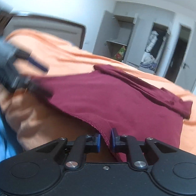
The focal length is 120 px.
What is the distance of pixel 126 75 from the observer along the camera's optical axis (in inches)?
19.78

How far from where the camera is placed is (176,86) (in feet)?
2.463

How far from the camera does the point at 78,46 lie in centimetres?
234.6

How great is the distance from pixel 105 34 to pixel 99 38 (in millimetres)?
261

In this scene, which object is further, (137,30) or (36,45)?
(137,30)

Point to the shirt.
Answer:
(112, 101)

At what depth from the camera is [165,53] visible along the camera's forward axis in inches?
97.83

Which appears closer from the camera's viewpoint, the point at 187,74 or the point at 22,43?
the point at 22,43

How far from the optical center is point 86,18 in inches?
93.99

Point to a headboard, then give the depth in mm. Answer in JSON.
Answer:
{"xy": [50, 30], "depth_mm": 1666}

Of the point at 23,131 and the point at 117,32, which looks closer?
the point at 23,131

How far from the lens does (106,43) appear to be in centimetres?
344.7

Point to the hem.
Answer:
(90,122)

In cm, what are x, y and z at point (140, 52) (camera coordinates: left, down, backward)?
(-113.7, -125.6, -283.6)

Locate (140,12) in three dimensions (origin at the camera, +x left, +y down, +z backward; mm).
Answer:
(-1163, -2493, -2487)

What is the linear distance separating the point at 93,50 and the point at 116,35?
1158 mm

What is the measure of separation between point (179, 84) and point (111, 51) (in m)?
2.565

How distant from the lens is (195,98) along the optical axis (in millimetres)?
627

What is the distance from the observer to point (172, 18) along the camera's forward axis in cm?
207.1

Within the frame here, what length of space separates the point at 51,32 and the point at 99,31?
1.697m
